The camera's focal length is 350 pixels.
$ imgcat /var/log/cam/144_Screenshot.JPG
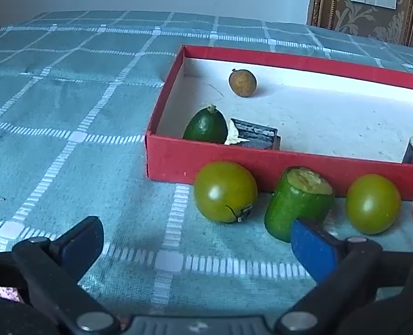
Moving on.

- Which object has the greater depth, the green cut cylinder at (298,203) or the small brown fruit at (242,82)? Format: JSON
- {"result": "small brown fruit"}
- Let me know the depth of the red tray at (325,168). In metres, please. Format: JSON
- {"result_m": 0.195}
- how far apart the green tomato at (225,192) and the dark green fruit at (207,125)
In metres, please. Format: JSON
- {"result_m": 0.054}
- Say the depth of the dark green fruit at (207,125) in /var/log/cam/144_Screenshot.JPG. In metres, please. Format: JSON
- {"result_m": 0.213}
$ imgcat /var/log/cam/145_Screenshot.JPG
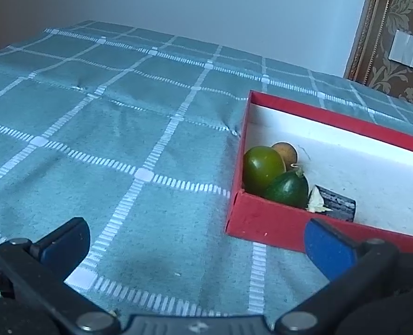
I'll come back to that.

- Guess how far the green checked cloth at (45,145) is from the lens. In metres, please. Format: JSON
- {"result_m": 0.246}
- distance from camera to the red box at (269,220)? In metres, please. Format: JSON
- {"result_m": 0.195}
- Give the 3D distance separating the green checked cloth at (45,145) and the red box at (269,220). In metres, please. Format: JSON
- {"result_m": 0.173}
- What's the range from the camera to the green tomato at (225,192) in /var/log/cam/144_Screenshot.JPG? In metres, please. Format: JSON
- {"result_m": 0.176}
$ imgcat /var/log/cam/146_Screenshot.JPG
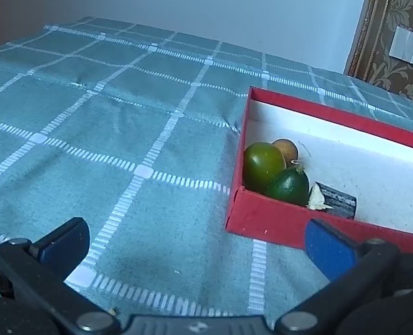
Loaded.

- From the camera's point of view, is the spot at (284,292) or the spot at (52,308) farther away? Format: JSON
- {"result": "spot at (284,292)"}
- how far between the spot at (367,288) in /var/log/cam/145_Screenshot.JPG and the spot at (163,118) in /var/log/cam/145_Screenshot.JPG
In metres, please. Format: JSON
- {"result_m": 0.273}
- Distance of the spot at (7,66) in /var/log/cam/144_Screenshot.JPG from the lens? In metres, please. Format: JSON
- {"result_m": 0.356}
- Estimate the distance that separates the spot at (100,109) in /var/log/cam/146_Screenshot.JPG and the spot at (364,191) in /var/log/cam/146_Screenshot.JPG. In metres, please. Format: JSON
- {"result_m": 0.247}
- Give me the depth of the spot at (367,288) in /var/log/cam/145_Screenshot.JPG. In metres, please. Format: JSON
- {"result_m": 0.076}
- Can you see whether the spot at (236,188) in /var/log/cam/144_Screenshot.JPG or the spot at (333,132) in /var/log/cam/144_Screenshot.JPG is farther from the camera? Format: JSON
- {"result": "spot at (333,132) in /var/log/cam/144_Screenshot.JPG"}
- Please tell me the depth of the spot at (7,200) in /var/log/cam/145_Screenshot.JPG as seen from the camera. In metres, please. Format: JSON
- {"result_m": 0.186}
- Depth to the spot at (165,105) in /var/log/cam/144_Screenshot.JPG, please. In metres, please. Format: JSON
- {"result_m": 0.256}
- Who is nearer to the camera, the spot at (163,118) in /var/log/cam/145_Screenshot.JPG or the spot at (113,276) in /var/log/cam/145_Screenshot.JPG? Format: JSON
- {"result": "spot at (113,276) in /var/log/cam/145_Screenshot.JPG"}
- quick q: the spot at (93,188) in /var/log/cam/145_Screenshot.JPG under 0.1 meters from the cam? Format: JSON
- {"result": false}
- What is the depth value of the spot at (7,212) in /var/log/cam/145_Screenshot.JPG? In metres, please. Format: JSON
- {"result_m": 0.178}
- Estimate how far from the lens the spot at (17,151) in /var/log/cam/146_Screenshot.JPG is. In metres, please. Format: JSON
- {"result_m": 0.226}
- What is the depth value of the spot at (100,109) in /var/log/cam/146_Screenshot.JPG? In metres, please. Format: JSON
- {"result_m": 0.306}
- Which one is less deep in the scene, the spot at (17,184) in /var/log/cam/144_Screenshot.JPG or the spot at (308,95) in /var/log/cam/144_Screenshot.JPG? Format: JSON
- {"result": "spot at (17,184) in /var/log/cam/144_Screenshot.JPG"}
